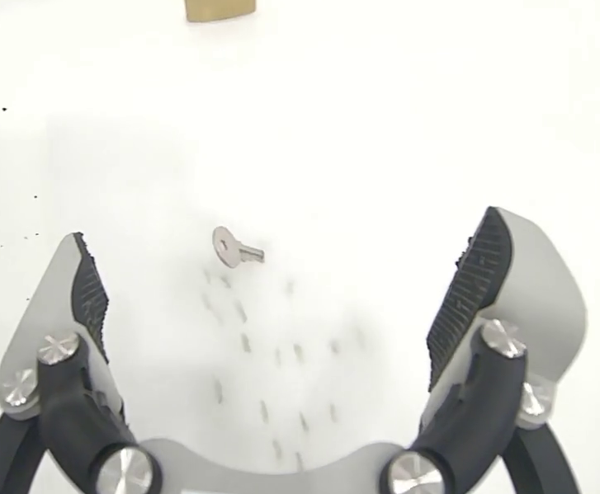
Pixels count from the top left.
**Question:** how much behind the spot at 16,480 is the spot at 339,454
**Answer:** ~10.2 centimetres

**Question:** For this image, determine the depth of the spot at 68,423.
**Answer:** ~6.6 centimetres

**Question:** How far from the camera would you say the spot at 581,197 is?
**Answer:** ~23.2 centimetres

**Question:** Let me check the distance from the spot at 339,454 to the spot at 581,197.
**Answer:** ~19.1 centimetres

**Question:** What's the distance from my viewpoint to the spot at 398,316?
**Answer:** ~19.5 centimetres

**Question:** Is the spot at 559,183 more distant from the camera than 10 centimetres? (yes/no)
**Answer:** yes

